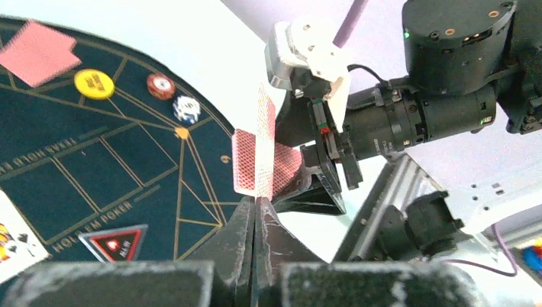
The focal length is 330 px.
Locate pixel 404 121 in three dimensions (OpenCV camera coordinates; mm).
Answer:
(101, -24, 252)

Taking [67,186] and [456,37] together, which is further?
[67,186]

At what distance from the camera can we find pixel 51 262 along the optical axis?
318 millimetres

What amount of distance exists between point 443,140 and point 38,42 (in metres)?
0.804

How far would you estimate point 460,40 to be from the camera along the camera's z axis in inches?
7.24

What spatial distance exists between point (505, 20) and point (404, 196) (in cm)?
58.1

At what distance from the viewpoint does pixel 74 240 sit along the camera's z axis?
0.341 metres

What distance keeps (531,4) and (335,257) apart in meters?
0.422

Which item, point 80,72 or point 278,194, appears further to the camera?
point 80,72

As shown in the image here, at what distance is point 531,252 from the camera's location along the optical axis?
2.686ft

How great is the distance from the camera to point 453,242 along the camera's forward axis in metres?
0.481

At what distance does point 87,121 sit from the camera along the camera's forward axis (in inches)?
16.89

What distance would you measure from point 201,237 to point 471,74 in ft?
1.115

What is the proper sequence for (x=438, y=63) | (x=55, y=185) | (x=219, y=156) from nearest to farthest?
1. (x=438, y=63)
2. (x=55, y=185)
3. (x=219, y=156)

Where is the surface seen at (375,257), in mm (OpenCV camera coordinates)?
(176, 177, 554)

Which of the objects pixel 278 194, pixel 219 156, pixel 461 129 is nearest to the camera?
pixel 461 129

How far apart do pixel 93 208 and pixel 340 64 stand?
0.322 m

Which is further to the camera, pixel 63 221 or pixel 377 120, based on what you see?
pixel 63 221

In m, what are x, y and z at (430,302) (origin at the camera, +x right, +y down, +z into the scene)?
(0.015, 0.014, 0.032)

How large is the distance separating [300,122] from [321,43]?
0.367 ft

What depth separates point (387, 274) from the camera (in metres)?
0.033

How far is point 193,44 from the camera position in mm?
646

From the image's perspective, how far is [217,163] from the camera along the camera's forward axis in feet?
1.648
